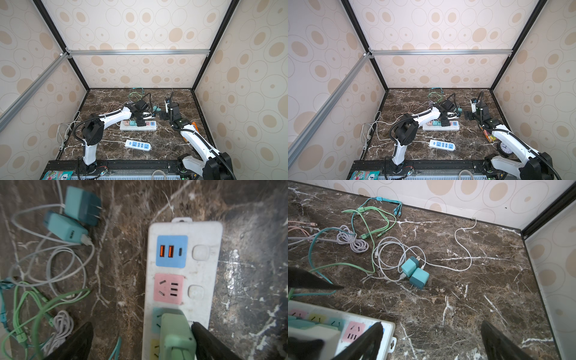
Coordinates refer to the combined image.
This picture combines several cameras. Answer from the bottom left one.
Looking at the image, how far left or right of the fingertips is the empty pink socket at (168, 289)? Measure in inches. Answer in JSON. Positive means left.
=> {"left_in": -1.3}
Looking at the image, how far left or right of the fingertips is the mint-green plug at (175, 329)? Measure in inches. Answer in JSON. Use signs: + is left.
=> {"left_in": -1.2}
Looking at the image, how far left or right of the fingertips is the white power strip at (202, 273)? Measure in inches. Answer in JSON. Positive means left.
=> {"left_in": -2.7}
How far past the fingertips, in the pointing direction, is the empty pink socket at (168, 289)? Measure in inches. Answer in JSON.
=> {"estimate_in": 1.5}
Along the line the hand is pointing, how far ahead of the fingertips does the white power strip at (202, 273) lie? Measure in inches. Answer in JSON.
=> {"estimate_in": 1.4}
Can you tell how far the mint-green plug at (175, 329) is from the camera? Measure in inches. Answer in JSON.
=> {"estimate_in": 3.4}
